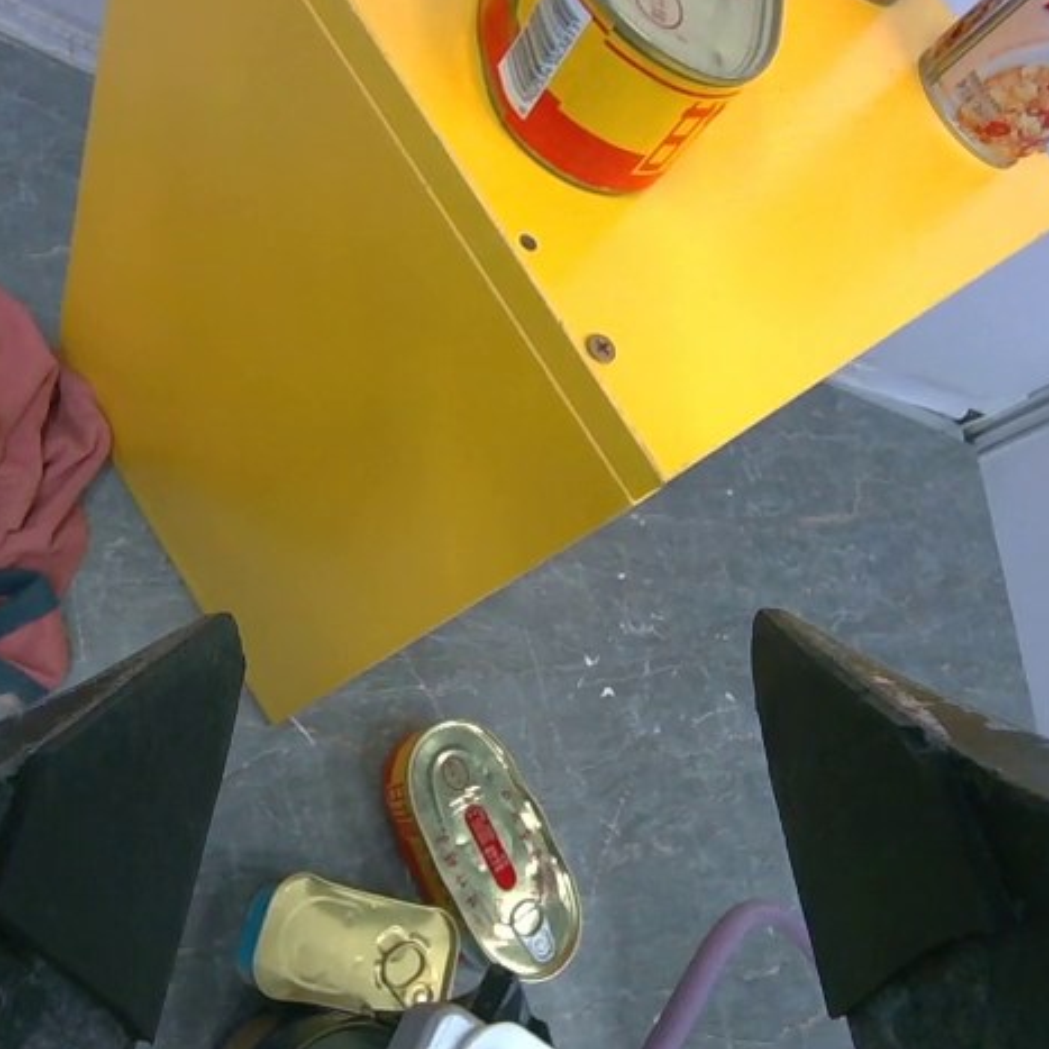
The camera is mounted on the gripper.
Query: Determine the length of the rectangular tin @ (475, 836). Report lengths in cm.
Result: 14.6 cm
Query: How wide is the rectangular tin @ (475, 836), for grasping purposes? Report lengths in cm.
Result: 7.7 cm
